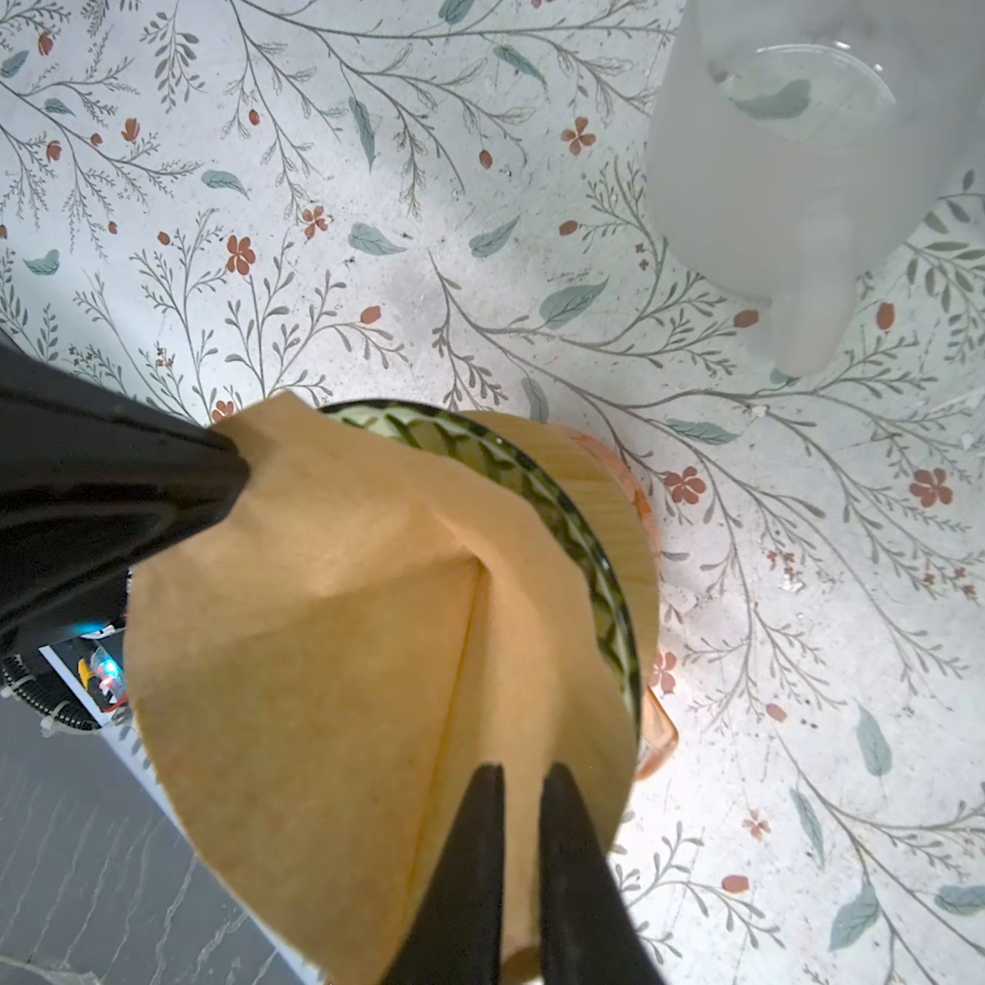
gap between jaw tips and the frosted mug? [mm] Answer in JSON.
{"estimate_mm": 248}
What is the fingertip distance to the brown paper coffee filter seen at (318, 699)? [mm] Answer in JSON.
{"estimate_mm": 53}
